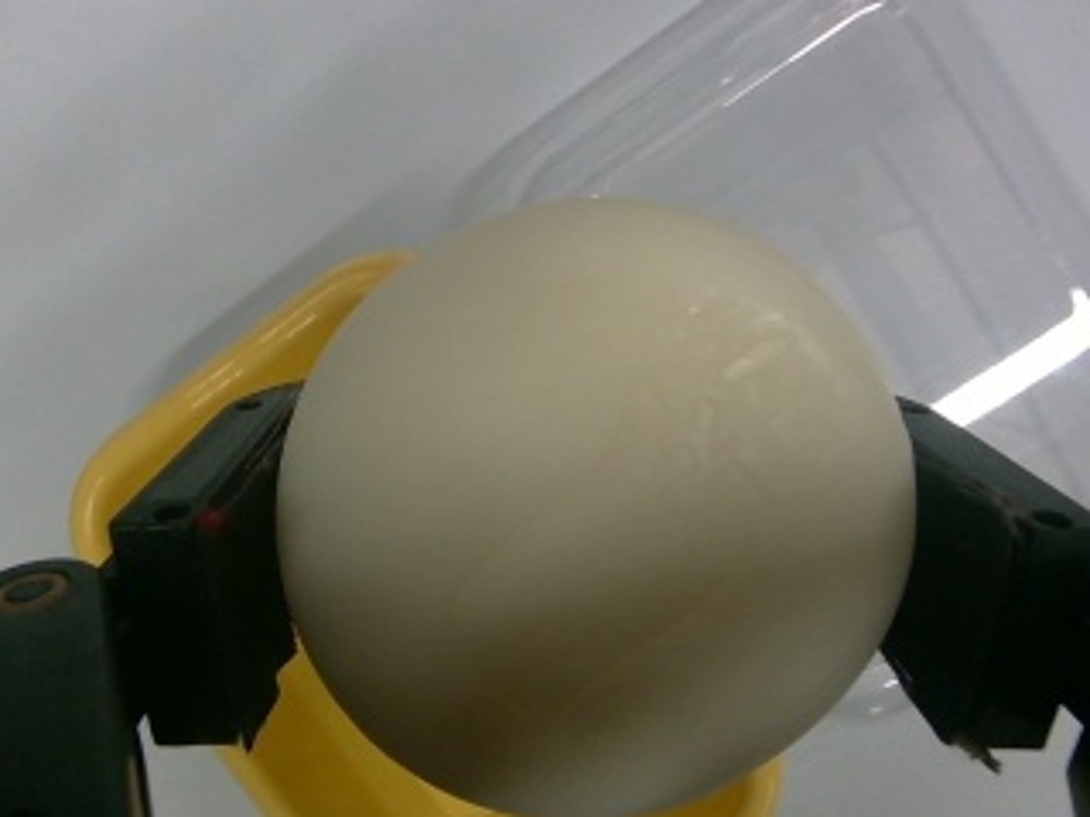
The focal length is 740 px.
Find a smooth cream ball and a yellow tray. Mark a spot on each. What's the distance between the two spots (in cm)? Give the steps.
Smooth cream ball: pixel (599, 470), depth: about 7.1 cm
Yellow tray: pixel (312, 774), depth: about 16.1 cm
Difference across the image: about 8.9 cm
Depth difference = 16.1 - 7.1 = 9.0 cm
Straight-line distance = sqrt(difference across the image^2 + depth difference^2) = sqrt(8.9^2 + 9.0^2) = 12.7 cm
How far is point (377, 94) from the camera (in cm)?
15.7
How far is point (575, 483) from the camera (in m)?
0.071
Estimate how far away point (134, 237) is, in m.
0.168
